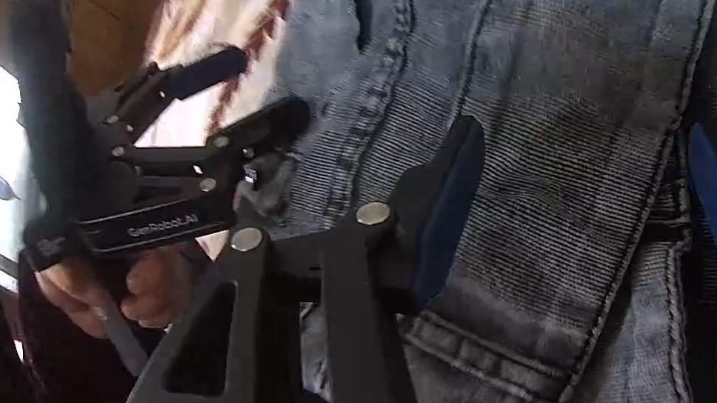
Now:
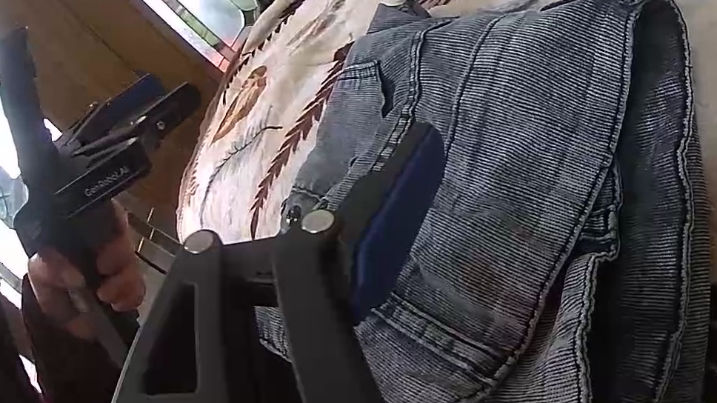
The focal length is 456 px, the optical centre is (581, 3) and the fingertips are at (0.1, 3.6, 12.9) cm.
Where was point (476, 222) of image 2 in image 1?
[513, 209]
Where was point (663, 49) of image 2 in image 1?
out of view
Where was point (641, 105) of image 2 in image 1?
[714, 54]
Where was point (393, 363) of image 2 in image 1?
[425, 388]
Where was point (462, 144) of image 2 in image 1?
[482, 100]
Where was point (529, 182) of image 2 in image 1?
[579, 153]
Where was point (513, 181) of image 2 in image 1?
[558, 151]
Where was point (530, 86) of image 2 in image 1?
[581, 26]
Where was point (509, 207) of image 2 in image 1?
[556, 186]
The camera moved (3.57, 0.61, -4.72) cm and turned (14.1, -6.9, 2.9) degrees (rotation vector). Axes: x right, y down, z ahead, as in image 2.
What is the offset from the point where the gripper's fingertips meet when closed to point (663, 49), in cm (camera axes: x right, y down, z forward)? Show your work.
In image 1: out of view, so can't triangulate
Depth by eye: about 17.2 cm
Right of the camera = (x - centre x) * depth / focal length = (663 - 581) * 17.2 / 456 = 3.1 cm
Down from the camera = (y - centre y) * depth / focal length = (49 - 3) * 17.2 / 456 = 1.7 cm
From the fingertips = (right, down, depth) - fingertips = (3.1, 1.7, 17.2) - (0.1, 3.6, 12.9) = (3.0, -1.9, 4.3) cm
If I closed now, would that point be between the fingertips? no
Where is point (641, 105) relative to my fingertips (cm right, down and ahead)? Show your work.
In image 1: (714, 54)
Lens distortion: small
Without the rotation = (714, 54) rotated by (-14.1, 6.9, -2.9) degrees = (792, 169)
Disparity in x = 792 - 641 = 151 px
Pixels from centre = 792 - 581 = 211 px
Depth = (focal length * move right - pixels from centre * move ahead) / disparity = (456 * 3.57 - 211 * (-4.72)) / 151 = (1627.92 - (-995.92)) / 151 = 2623.84 / 151 = 17.4 cm
Right of the camera = (x - centre x) * depth / focal length = (641 - 581) * 17.4 / 456 = 2.3 cm
Down from the camera = (y - centre y) * depth / focal length = (105 - 3) * 17.4 / 456 = 3.9 cm
From the fingertips = (right, down, depth) - fingertips = (2.3, 3.9, 17.4) - (0.1, 3.6, 12.9) = (2.2, 0.3, 4.5) cm
If I closed now, would that point be between the fingertips? no
